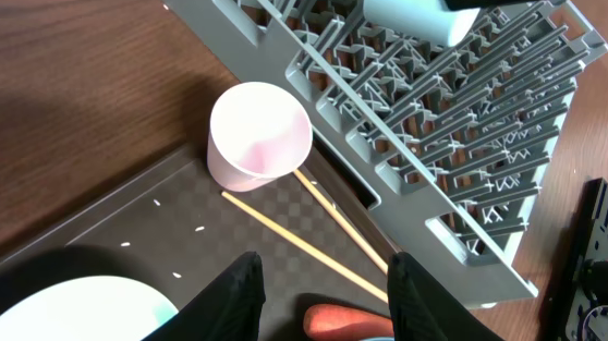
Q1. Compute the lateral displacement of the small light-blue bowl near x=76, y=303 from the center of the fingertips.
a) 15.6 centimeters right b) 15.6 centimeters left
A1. b

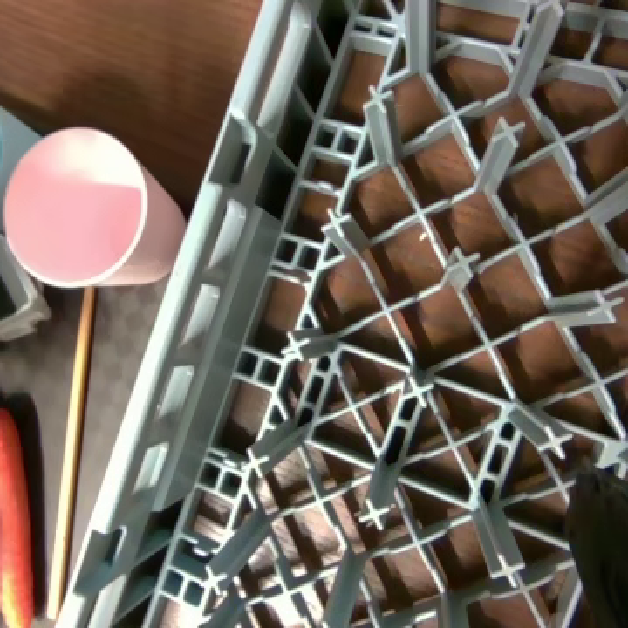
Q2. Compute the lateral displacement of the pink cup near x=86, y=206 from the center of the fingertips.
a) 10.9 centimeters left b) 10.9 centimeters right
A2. a

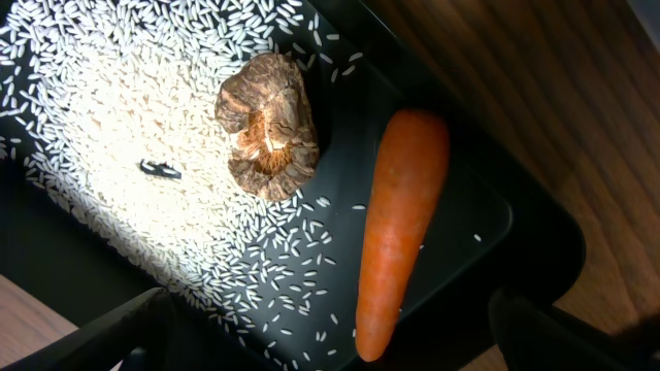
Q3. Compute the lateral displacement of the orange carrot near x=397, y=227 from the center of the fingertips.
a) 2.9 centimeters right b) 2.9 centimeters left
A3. a

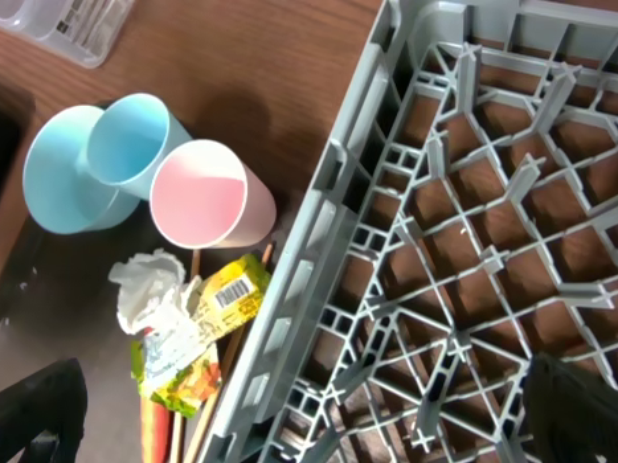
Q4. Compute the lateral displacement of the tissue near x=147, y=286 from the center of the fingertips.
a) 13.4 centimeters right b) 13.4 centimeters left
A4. b

